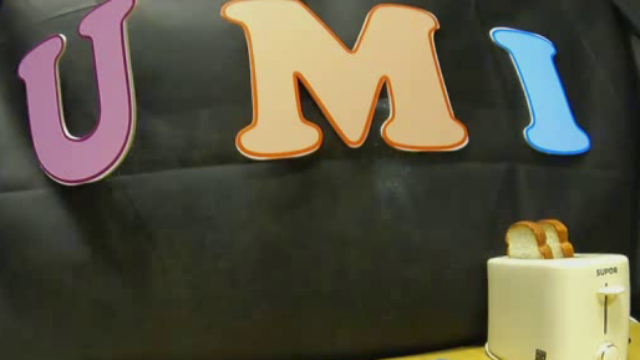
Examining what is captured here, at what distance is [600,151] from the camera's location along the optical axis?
0.659 meters

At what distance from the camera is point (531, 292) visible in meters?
0.426

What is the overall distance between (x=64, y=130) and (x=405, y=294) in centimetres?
60.2

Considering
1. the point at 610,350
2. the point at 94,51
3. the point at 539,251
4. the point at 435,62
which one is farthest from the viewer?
the point at 435,62

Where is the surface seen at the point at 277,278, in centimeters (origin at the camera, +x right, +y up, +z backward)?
(-6.2, -15.9, -56.0)

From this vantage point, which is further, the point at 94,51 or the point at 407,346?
the point at 407,346

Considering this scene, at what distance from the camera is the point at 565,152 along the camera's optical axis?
2.118 feet

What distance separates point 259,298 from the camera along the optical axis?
55.4 centimetres

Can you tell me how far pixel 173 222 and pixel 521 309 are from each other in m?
0.493

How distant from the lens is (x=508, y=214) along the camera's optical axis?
614 millimetres

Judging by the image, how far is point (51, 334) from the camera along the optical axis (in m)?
0.489

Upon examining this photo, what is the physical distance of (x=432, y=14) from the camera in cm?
67.9

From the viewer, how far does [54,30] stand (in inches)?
22.89

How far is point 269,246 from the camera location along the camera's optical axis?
22.22 inches

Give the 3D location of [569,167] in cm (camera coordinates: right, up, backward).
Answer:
(45.5, 6.1, -64.1)

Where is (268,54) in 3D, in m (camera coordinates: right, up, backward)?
(-0.072, 0.224, -0.590)

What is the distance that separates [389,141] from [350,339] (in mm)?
346

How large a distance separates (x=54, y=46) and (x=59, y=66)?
0.047 m

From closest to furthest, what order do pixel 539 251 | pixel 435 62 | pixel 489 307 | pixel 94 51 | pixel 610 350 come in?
pixel 610 350 < pixel 539 251 < pixel 94 51 < pixel 489 307 < pixel 435 62

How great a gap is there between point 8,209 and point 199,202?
0.327 m

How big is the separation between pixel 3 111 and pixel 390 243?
698 millimetres

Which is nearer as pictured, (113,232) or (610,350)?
(610,350)

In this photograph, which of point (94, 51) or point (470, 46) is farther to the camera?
point (470, 46)
